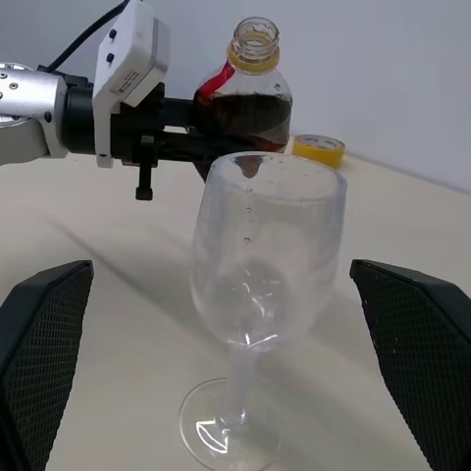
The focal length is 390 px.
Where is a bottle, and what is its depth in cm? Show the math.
Position in the image: (242, 102)
Edge pixels: (207, 79), (288, 86)
Span in pixels = √((288 − 207)² + (86 − 79)²) = 81 px
Actual span ≈ 5.7 cm
Depth = focal length × actual span / span in pixels = 390 × 5.7 / 81 = 27.4 cm
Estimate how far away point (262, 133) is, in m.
0.276
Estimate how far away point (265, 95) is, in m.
0.261
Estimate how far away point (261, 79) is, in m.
0.260
